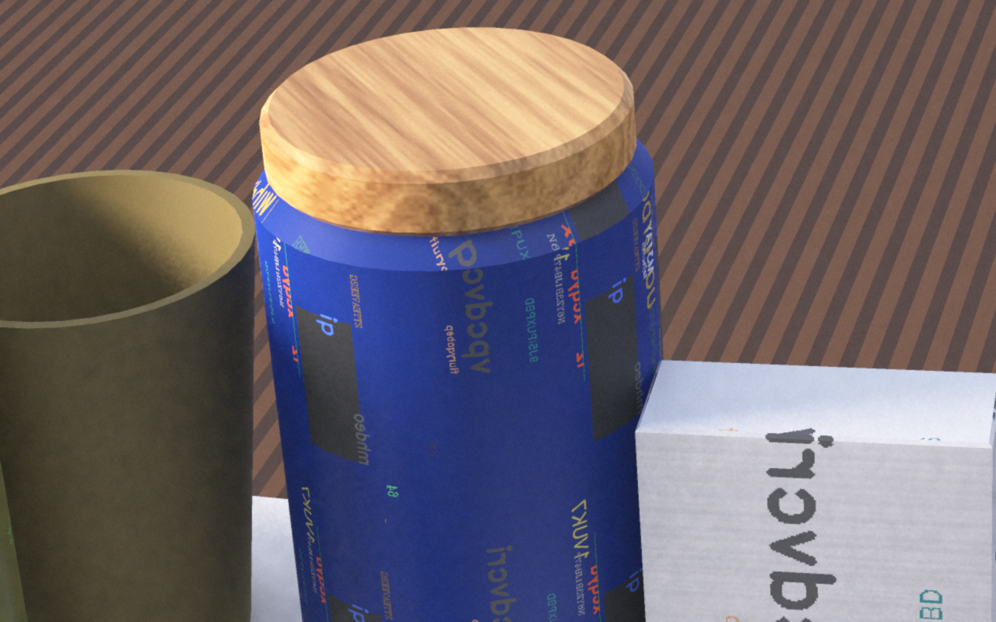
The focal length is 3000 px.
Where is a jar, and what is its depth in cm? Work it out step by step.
Position in the image: (461, 326)
Opposite edges: (268, 339), (661, 319)
Span in the image = √((661 − 268)² + (339 − 319)²) = 394 px
True span ≈ 8.5 cm
Distance = focal length × true span ÷ span in the image = 3000 × 8.5 ÷ 394 = 64.7 cm
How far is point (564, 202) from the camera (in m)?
0.62
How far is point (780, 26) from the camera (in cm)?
272.0
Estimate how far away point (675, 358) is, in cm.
217.4
